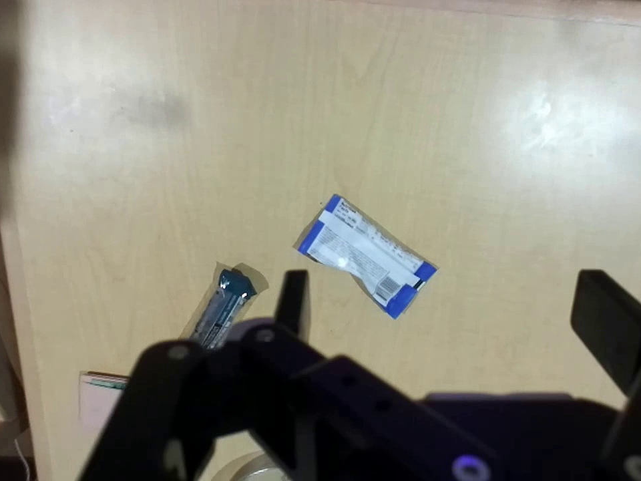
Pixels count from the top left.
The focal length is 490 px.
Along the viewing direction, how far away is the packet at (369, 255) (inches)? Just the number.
20.1

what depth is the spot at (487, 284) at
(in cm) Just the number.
53.5

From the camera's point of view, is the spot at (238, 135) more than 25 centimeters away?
yes

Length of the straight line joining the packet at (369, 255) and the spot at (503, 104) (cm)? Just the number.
20.1

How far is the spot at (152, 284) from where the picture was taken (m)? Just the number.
0.554

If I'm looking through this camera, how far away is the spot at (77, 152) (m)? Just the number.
0.512

